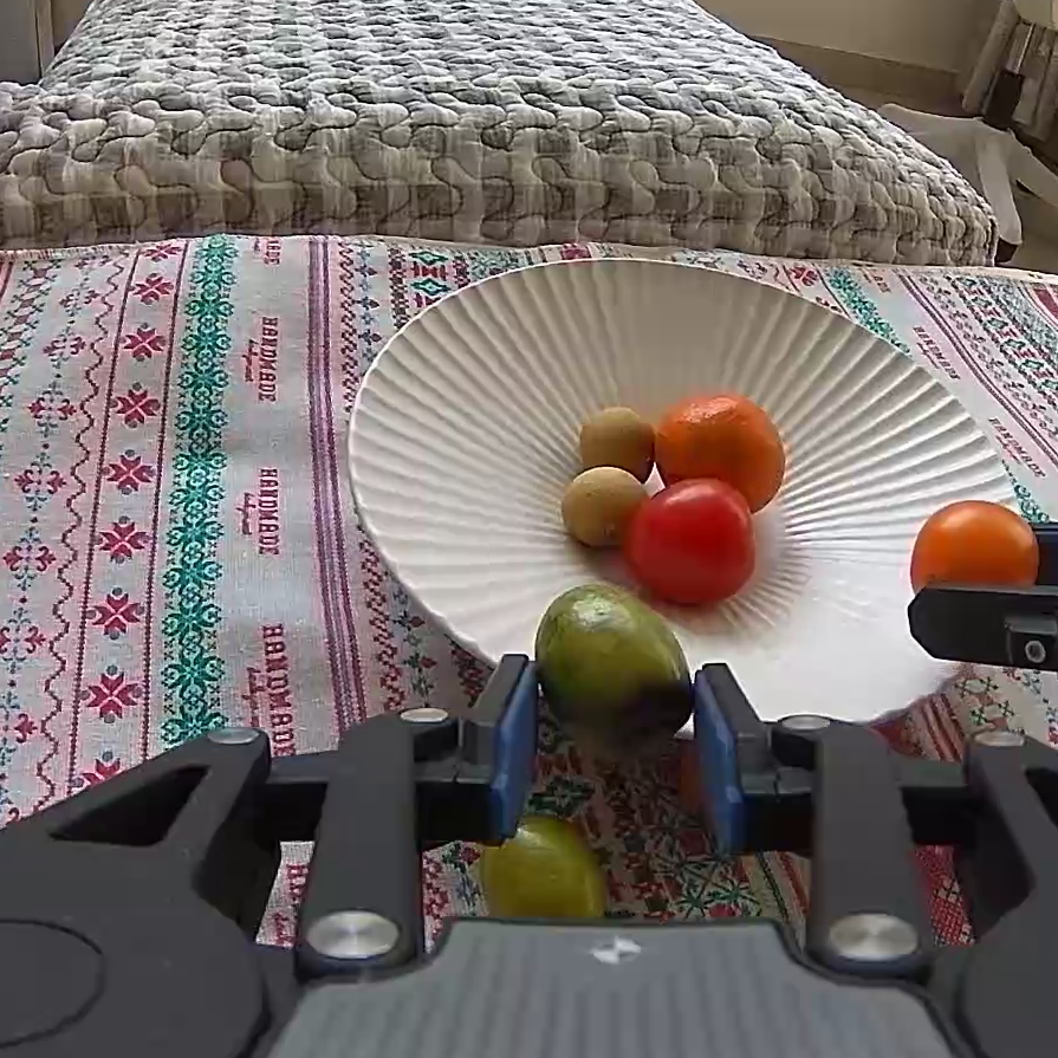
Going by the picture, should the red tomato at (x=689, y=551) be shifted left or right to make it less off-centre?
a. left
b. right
a.
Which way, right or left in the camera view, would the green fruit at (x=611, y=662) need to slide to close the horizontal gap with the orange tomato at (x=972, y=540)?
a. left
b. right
b.
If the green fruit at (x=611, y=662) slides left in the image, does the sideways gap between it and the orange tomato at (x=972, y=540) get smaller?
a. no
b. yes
a.
